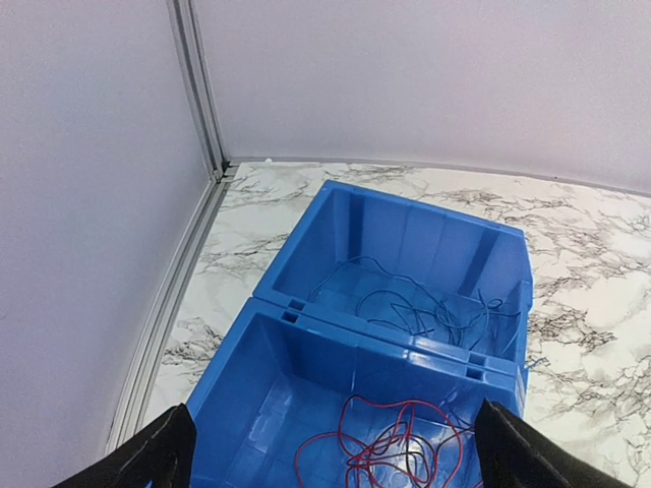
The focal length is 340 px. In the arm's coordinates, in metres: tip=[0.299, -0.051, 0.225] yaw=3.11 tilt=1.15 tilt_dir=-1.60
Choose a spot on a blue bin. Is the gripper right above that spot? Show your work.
Blue bin: pixel (428, 279)
Going straight down, the gripper lands at: (338, 476)
Gap right in the picture ~ 0.105 m
Gap up in the picture ~ 0.203 m
Picture right, in the arm's axes = (cos(yaw), sin(yaw)) = (cos(3.11), sin(3.11)) = (-1.000, 0.032)
Picture up, in the arm's axes = (-sin(yaw), cos(yaw)) = (-0.032, -1.000)
Move = gap right * picture right + gap up * picture up = 0.105 * (-1.000, 0.032) + 0.203 * (-0.032, -1.000) = (-0.111, -0.200) m
Target = tip + move = (0.299, -0.051) + (-0.111, -0.200) = (0.188, -0.251) m
Length of the move = sqrt((-0.111)**2 + (-0.200)**2) = 0.229 m
Lined up (within 0.02 m)? 0.229 >= 0.02, so no
